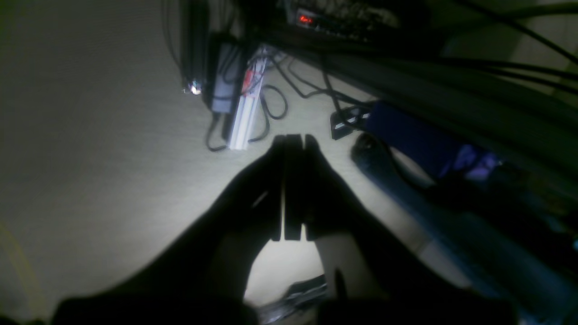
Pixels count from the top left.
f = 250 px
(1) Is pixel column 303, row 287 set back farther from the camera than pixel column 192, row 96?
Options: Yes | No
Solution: Yes
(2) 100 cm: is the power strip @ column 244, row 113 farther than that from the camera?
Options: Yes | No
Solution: No
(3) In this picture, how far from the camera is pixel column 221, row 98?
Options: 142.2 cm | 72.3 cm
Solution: 72.3 cm
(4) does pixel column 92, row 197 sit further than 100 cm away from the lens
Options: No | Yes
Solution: No
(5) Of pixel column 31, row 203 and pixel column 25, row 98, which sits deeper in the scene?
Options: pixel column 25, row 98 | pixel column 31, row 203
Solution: pixel column 31, row 203
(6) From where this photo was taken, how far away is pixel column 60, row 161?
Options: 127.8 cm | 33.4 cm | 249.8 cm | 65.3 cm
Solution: 65.3 cm
